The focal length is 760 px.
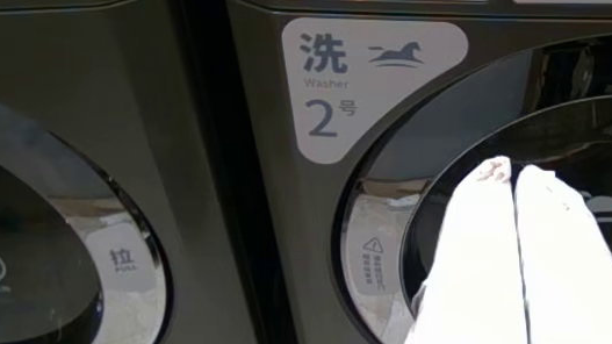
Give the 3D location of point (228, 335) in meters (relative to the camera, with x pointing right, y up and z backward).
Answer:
(-0.093, -0.200, -0.951)

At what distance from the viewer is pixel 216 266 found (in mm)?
877

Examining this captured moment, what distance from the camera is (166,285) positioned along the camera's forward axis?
2.881 ft

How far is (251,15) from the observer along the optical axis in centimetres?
63.3

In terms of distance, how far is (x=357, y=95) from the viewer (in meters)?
0.656

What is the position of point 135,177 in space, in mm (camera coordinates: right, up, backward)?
(-158, -7, -771)

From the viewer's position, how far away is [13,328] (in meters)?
0.956

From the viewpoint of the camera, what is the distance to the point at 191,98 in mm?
726

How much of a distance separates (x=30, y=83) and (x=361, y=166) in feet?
0.943

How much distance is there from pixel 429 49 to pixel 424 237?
0.745 ft

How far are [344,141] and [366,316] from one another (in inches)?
9.98

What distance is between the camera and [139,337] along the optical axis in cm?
92.9

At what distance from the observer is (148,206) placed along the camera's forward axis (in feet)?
2.617

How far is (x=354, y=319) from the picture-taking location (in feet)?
2.851

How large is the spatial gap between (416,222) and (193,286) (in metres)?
0.273

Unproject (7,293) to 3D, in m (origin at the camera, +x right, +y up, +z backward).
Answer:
(-0.326, -0.138, -0.911)

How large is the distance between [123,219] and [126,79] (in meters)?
0.170

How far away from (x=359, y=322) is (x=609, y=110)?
0.377 meters

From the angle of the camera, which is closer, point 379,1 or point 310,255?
point 379,1
